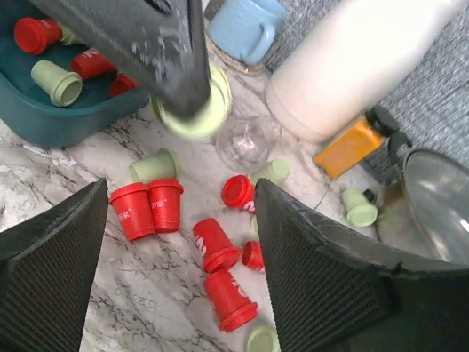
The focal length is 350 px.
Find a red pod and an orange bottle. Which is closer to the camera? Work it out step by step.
Red pod: pixel (234, 310), depth ≈ 26.7 cm
Orange bottle: pixel (365, 137), depth ≈ 42.2 cm
Compare the depths: 26.7 < 42.2
Closer: red pod
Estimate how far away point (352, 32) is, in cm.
39.7
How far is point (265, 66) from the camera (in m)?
0.58
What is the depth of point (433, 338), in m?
0.05
